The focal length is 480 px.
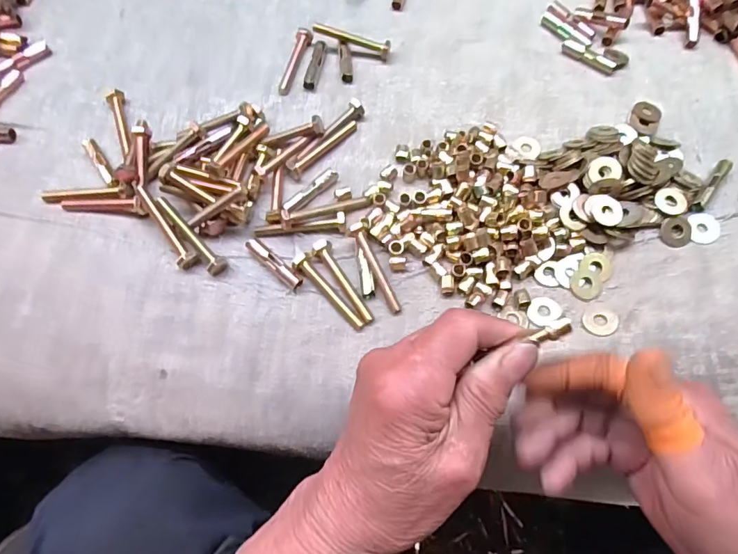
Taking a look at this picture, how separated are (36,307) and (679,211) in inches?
16.96

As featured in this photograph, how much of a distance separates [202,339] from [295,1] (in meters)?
0.311

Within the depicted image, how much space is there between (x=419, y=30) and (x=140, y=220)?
0.275 meters

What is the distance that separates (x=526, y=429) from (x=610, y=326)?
4.09 inches

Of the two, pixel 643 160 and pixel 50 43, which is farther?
pixel 50 43

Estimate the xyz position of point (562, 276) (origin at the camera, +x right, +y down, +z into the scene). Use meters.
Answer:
(0.131, 0.000, 0.317)

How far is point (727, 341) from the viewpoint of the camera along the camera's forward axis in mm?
288

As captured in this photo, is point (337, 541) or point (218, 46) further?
point (218, 46)

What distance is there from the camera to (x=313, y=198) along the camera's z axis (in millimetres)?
349

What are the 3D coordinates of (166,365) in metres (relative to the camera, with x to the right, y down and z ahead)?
(-0.126, 0.055, 0.303)

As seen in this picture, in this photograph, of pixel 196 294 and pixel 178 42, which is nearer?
pixel 196 294

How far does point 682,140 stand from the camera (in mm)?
350

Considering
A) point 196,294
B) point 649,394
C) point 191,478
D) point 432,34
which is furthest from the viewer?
point 432,34

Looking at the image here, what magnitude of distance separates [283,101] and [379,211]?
130mm

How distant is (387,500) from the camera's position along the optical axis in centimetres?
19.9

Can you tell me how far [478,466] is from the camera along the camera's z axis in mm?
201

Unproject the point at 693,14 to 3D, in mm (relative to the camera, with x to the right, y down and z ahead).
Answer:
(267, -215, 382)

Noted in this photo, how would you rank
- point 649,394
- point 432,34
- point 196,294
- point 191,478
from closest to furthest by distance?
point 649,394
point 191,478
point 196,294
point 432,34

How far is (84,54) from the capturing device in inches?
16.37

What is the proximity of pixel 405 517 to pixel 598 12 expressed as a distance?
42.0 centimetres

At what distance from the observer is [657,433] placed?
19.4cm

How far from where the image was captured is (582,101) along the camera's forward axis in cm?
37.1

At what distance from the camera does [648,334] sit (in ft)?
0.969
